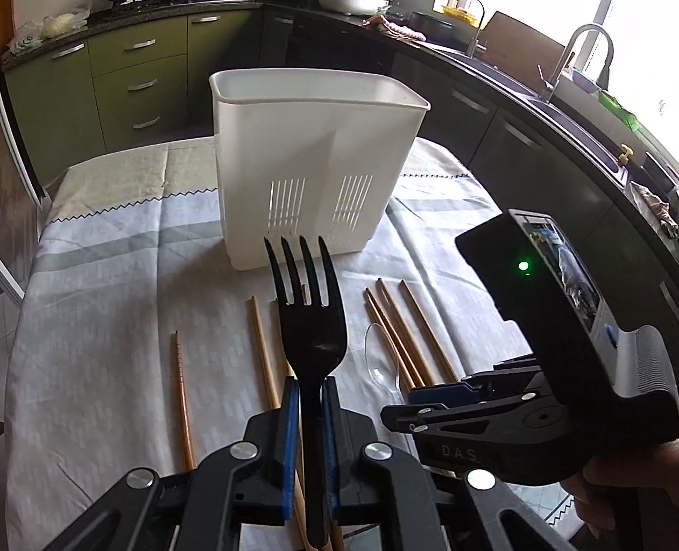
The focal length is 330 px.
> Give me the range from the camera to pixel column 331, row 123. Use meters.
0.189 m
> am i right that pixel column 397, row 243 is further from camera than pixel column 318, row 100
yes
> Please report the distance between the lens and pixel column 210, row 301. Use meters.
0.253 m
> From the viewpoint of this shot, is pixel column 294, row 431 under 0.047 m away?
no
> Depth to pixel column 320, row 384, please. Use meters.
0.115 m
